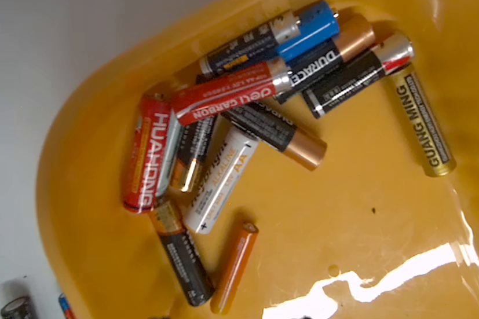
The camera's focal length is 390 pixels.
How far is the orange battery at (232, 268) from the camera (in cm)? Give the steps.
Actual size ≈ 4.5 cm
Edge pixels: (217, 313), (249, 222)
Apparent size = √((249 − 217)² + (313 − 222)²) = 96 px
Depth = focal length × actual size ÷ apparent size = 390 × 4.5 ÷ 96 = 18.3 cm
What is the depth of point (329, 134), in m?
0.18
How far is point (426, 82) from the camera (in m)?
0.17
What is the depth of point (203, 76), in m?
0.17
